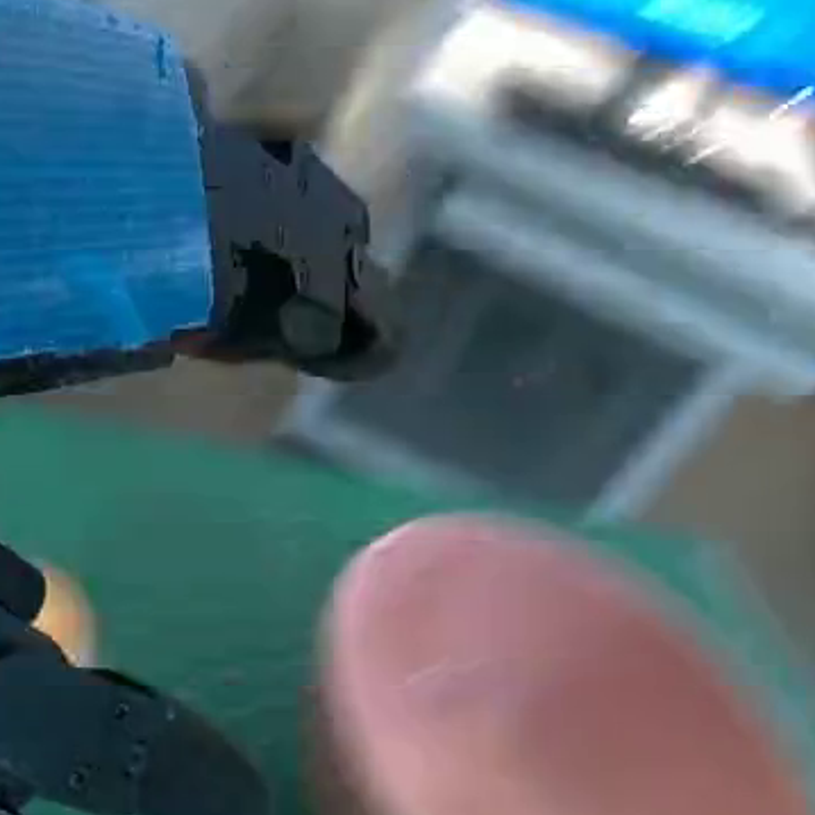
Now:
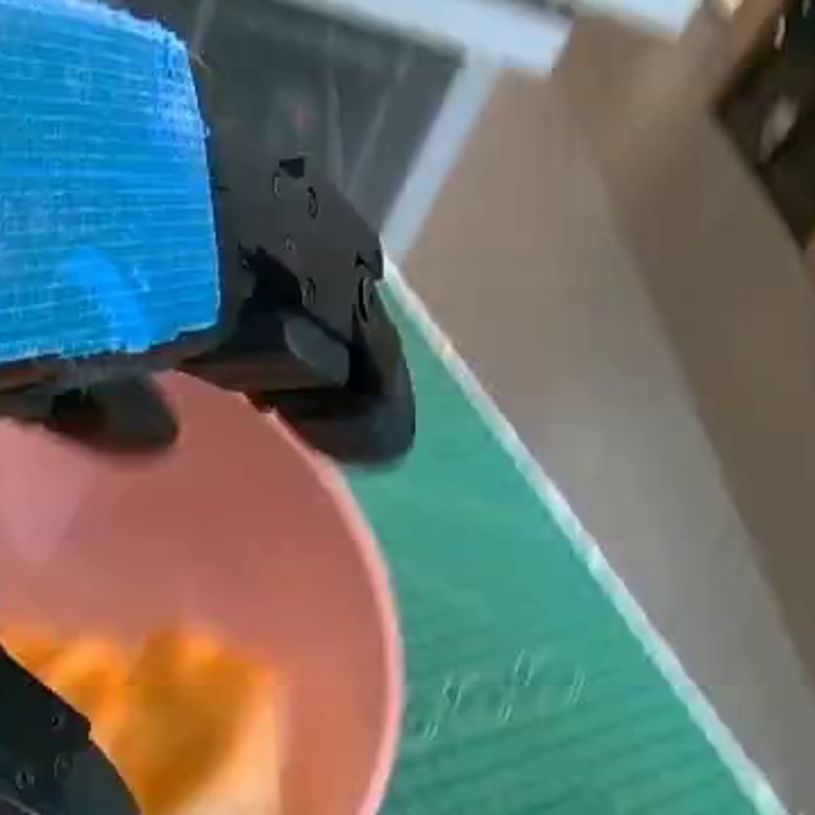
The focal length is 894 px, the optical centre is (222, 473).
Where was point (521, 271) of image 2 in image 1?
[709, 537]
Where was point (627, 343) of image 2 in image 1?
[814, 629]
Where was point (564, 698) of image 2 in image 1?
out of view
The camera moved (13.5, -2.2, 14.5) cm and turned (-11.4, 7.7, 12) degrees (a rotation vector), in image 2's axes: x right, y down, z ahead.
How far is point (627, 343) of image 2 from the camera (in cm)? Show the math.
Match in image 1: (814, 629)
Lens distortion: too large to triangulate
Depth by eye ≈ 189.7 cm
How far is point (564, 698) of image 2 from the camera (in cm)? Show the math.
Match in image 1: out of view, so can't triangulate
Depth by eye ≈ 33.3 cm
